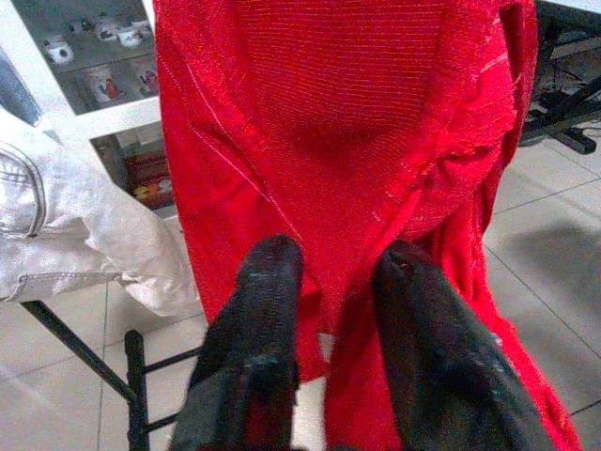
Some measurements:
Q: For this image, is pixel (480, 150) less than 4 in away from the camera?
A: Yes
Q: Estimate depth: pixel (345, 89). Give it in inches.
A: ~3.3 in
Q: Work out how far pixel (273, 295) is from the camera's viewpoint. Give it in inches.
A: ~2.7 in
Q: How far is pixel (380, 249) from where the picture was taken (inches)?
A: ~3.3 in
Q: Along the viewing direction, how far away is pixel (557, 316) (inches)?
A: ~35.7 in
